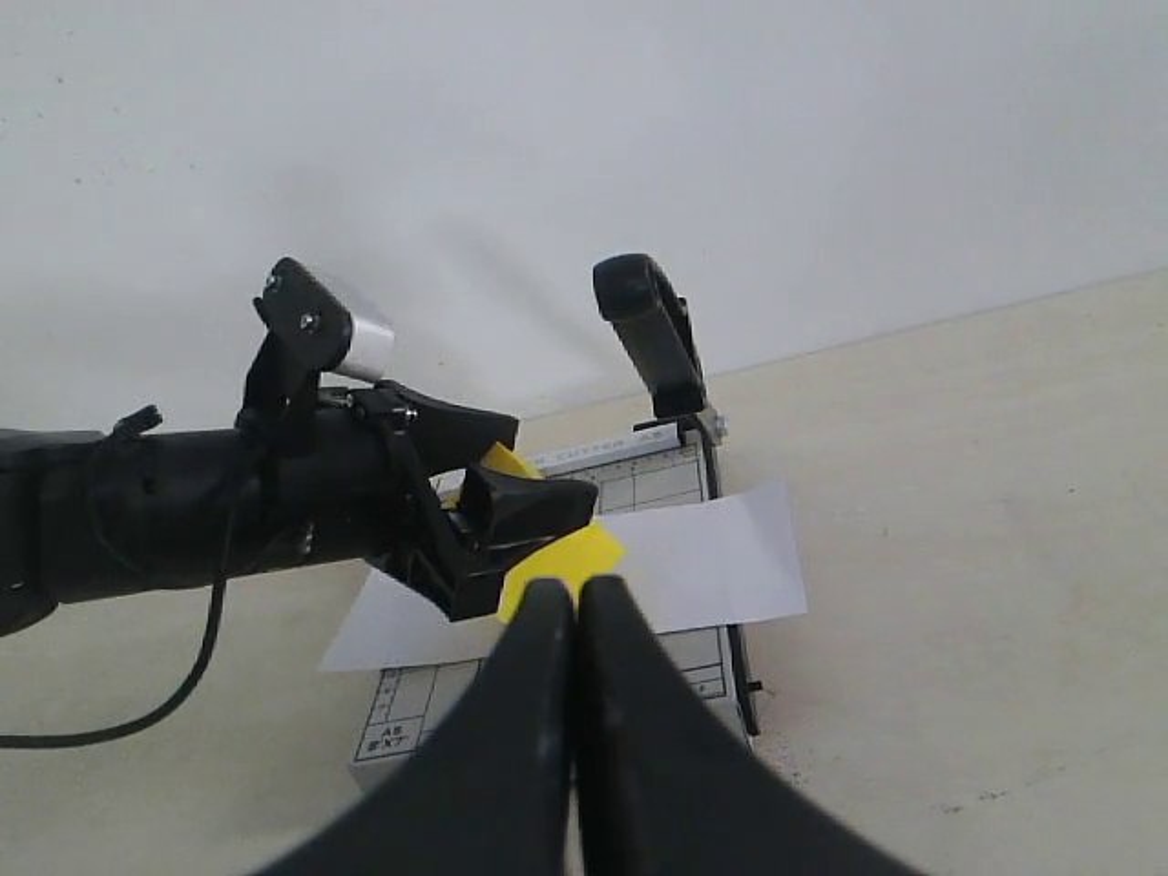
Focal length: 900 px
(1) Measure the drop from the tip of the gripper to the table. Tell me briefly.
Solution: The drop is 243 mm.
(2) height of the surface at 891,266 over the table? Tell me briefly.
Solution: Its height is 53 mm.
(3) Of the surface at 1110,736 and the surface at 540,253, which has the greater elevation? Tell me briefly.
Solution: The surface at 540,253 is higher.
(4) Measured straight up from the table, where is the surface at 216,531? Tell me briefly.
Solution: It's 192 mm up.
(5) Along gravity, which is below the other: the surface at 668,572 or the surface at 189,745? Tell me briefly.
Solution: It's the surface at 189,745.
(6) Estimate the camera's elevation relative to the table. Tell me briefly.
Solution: The camera is at 323 mm.
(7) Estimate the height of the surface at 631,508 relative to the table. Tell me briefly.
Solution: Its height is 36 mm.
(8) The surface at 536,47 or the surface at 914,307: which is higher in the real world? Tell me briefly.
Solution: The surface at 536,47 is higher.
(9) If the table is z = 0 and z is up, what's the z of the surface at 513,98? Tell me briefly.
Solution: It's 242 mm up.
